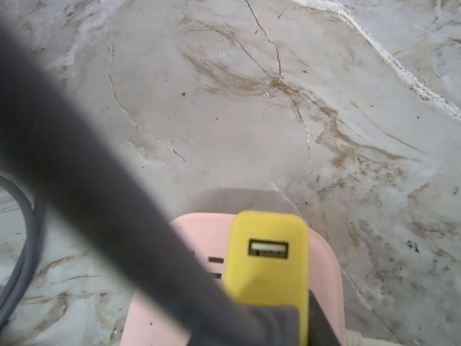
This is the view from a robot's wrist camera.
Query: In the wrist-mounted camera's frame, is an up or a down shift needed to point at the yellow charger? Format: JSON
Result: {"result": "up"}
Query: What move do the gripper fingers need, in their own frame, to reach the pink power strip, in cm? Format: JSON Count right and up and forward as positive.
Result: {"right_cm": -4.6, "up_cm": -2.4, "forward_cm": 0.0}
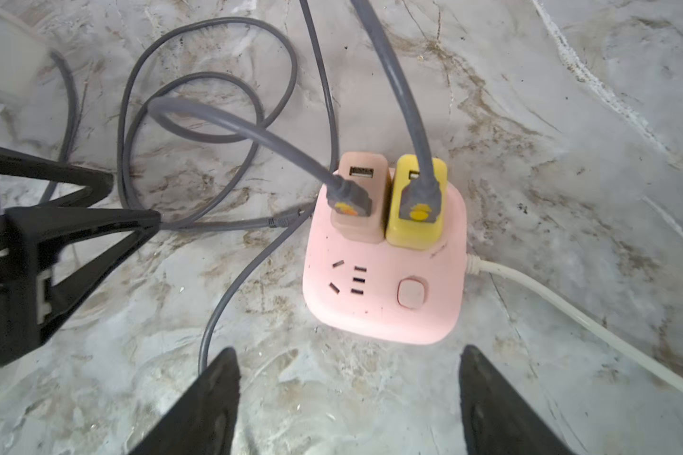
Query: In the wrist-mounted camera's frame, is an up or a down shift needed to point at the plug at (364, 166)? Format: JSON
Result: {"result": "up"}
